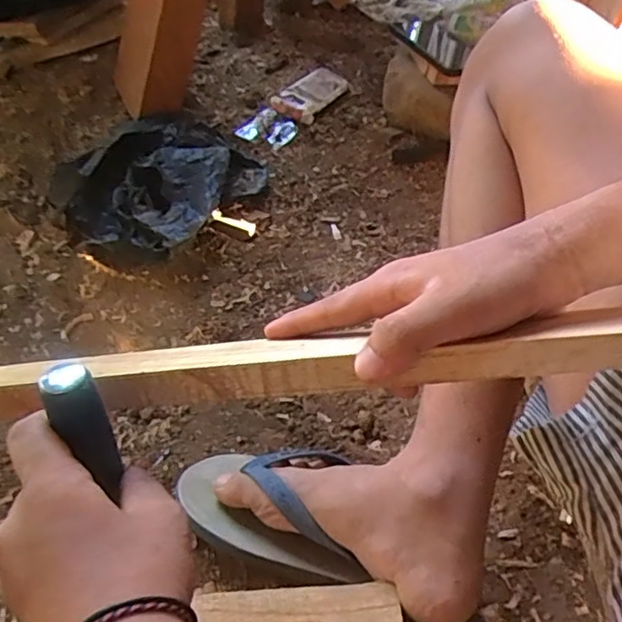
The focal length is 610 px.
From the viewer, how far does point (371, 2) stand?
119.0cm

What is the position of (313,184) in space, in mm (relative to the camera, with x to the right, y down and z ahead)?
(3, -169, 821)

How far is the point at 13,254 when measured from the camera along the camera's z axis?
72.1cm

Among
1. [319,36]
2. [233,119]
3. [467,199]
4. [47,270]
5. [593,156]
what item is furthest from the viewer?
[319,36]

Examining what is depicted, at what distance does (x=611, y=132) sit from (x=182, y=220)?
1.580 feet

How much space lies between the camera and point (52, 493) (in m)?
0.244

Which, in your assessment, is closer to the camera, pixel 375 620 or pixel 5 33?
pixel 375 620

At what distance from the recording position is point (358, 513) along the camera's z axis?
1.451ft

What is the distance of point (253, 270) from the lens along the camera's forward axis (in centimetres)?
73.3

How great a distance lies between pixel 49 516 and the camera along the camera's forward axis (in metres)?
0.238

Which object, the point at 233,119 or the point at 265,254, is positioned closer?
the point at 265,254

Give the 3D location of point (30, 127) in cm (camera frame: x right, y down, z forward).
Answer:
(-40.7, -26.7, 89.2)

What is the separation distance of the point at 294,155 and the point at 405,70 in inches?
7.87

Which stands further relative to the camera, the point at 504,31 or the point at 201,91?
the point at 201,91

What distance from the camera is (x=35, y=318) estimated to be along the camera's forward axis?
2.183ft

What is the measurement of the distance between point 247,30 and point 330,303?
94.7cm

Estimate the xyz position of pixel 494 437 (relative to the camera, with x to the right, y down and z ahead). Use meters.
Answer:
(0.131, 0.090, 0.436)

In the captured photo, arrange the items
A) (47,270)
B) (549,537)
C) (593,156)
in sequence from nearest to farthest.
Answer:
(593,156) < (549,537) < (47,270)

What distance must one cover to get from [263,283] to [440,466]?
35.7 centimetres

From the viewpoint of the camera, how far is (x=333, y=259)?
73.1cm

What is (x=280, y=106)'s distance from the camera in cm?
90.8

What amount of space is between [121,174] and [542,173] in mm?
561

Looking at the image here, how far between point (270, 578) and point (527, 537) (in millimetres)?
212
